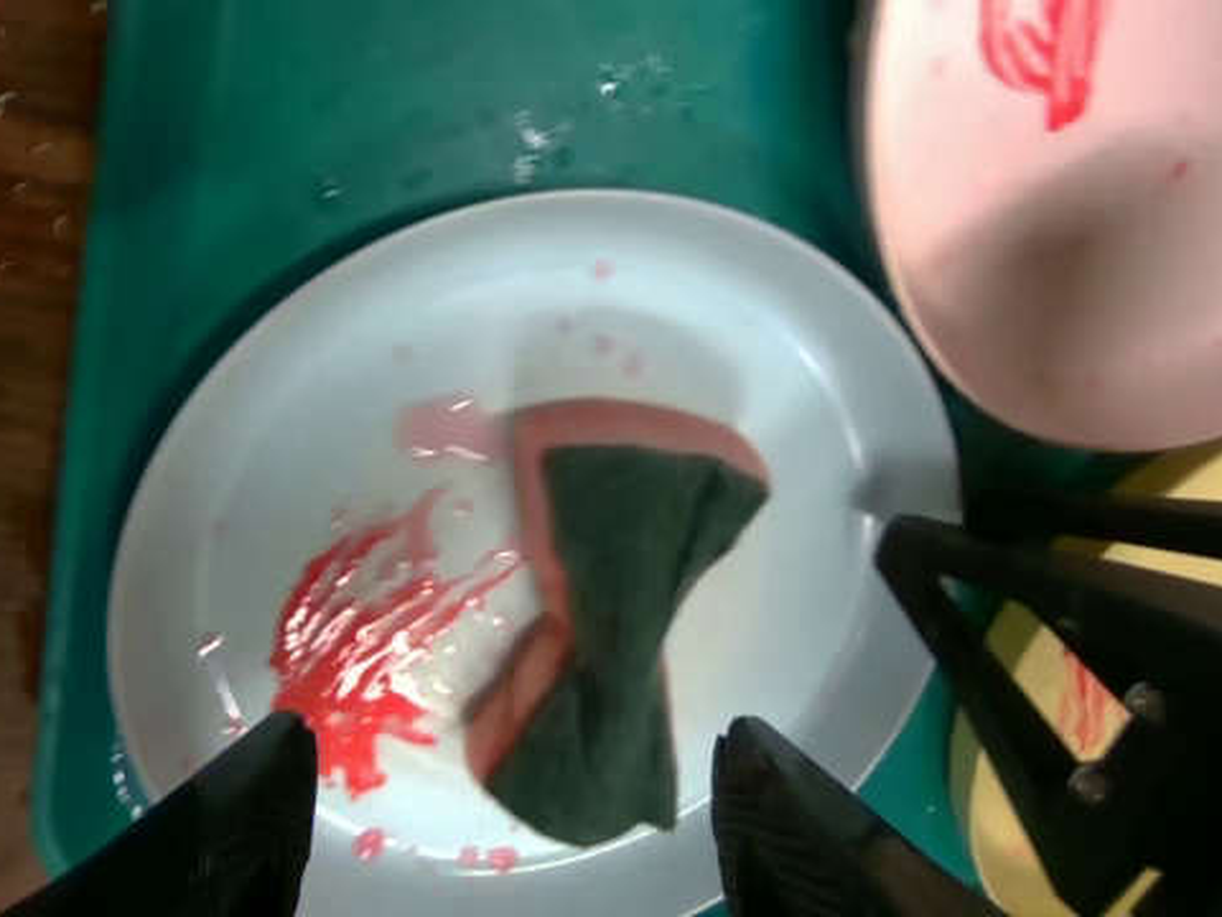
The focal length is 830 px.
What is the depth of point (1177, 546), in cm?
17.1
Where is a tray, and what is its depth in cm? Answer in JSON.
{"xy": [314, 123], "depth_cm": 15.0}
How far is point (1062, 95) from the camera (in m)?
0.17
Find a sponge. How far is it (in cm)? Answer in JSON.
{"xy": [642, 482], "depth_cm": 15.8}
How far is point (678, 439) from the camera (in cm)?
18.0
